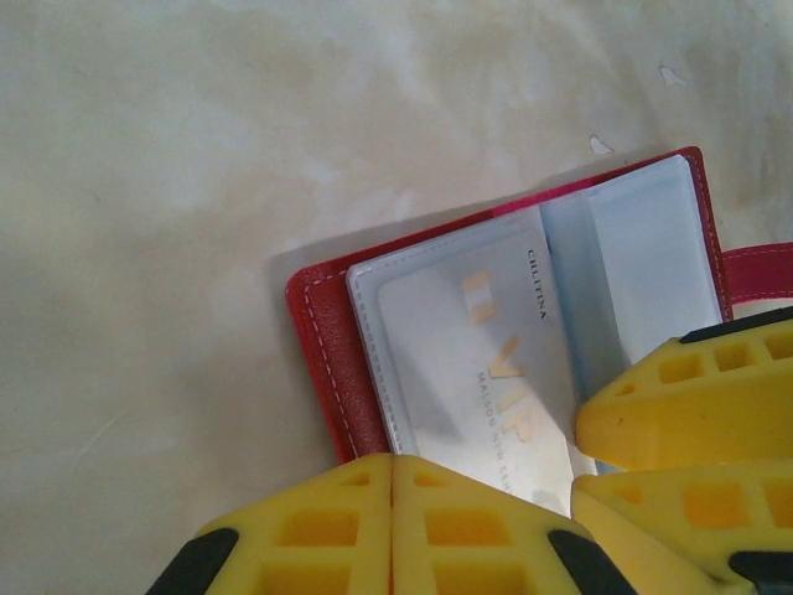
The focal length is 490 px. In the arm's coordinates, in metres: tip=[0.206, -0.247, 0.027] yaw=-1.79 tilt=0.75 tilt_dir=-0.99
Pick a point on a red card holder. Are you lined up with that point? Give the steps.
Red card holder: pixel (750, 273)
Spot straight below the gripper: (356, 462)
Offset right in the image ≈ 0.163 m
Offset up in the image ≈ 0.051 m
Image right, in the arm's axes = (cos(yaw), sin(yaw)) = (cos(-1.79), sin(-1.79)) = (-0.217, -0.976)
Image up, in the arm's axes = (-sin(yaw), cos(yaw)) = (0.976, -0.217)
Move = offset right * image right + offset up * image up = 0.163 * (-0.217, -0.976) + 0.051 * (0.976, -0.217) = (0.014, -0.170) m
Target = tip + move = (0.206, -0.247) + (0.014, -0.170) = (0.220, -0.417) m
Distance to move = sqrt(0.014^2 + (-0.170)^2) = 0.171 m
Lined up (within 0.02 m)? 0.171 >= 0.02, so no
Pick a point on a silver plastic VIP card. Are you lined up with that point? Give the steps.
Silver plastic VIP card: pixel (459, 315)
Spot straight below the gripper: (356, 462)
Offset right in the image ≈ 0.026 m
Offset up in the image ≈ 0.032 m
Image right, in the arm's axes = (cos(yaw), sin(yaw)) = (cos(-1.79), sin(-1.79)) = (-0.217, -0.976)
Image up, in the arm's axes = (-sin(yaw), cos(yaw)) = (0.976, -0.217)
Move = offset right * image right + offset up * image up = 0.026 * (-0.217, -0.976) + 0.032 * (0.976, -0.217) = (0.026, -0.032) m
Target = tip + move = (0.206, -0.247) + (0.026, -0.032) = (0.232, -0.279) m
Distance to move = sqrt(0.026^2 + (-0.032)^2) = 0.041 m
Lined up (within 0.02 m)? 0.041 >= 0.02, so no
